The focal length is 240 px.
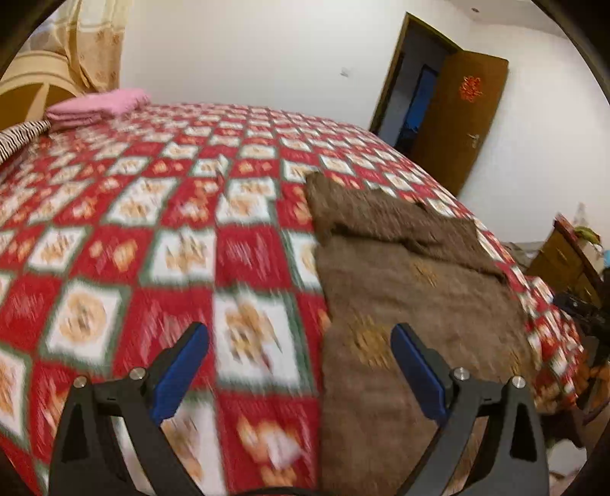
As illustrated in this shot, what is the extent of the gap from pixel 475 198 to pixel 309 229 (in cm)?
243.7

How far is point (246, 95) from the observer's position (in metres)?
1.696

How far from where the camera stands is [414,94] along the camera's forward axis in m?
3.163

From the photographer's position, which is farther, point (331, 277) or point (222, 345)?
point (331, 277)

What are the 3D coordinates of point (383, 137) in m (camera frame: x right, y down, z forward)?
(1.606, -2.295, 3.736)

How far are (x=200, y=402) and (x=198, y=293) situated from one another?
10.0cm

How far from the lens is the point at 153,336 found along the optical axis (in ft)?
0.525

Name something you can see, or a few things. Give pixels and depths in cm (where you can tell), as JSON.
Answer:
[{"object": "brown cloth", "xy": [411, 290], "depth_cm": 26.4}, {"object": "folded pink cloth", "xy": [97, 104]}]

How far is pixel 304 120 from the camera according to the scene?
1014 mm

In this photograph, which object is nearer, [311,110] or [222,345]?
[222,345]

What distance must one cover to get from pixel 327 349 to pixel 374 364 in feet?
0.157

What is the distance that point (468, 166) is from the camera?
1.784 meters

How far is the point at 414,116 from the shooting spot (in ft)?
11.180

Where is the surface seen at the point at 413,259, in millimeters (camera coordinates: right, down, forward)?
(171, -1, 313)

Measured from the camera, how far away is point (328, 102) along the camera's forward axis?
1.897 meters

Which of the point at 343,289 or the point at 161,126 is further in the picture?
the point at 161,126

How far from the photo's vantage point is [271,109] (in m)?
1.122

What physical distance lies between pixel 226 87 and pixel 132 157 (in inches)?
70.50
